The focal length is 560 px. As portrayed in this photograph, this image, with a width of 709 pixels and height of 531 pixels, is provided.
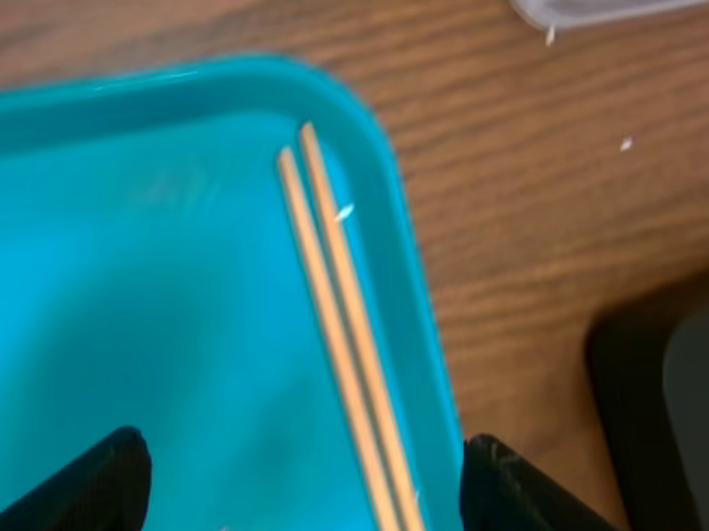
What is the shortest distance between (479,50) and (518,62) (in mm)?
19

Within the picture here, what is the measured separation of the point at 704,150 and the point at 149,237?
10.00 inches

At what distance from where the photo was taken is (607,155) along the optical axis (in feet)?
0.83

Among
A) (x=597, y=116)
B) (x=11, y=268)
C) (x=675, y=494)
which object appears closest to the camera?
(x=11, y=268)

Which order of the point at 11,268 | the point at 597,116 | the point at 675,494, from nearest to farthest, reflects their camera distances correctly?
1. the point at 11,268
2. the point at 675,494
3. the point at 597,116

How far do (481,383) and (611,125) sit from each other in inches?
5.04

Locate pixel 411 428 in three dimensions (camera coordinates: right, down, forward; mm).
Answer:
(21, 61, 210)

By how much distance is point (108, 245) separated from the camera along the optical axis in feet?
0.57

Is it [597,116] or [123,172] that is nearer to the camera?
[123,172]

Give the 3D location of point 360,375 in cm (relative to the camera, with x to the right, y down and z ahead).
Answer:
(0.2, 4.0, 20.4)

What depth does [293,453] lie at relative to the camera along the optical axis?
0.20 metres

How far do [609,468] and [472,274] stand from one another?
109 millimetres

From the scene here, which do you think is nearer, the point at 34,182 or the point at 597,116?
the point at 34,182

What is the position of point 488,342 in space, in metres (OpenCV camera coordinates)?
(0.054, 0.031, 0.230)

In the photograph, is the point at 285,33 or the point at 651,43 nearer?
the point at 285,33

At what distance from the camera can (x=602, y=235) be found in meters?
0.25

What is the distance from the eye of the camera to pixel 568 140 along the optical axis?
0.24 meters

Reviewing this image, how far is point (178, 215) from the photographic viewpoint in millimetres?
182

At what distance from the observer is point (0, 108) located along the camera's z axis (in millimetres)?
150

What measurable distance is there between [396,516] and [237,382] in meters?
0.08

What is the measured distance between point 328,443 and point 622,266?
153 millimetres

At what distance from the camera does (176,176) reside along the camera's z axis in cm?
18.2

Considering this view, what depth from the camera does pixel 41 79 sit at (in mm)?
169
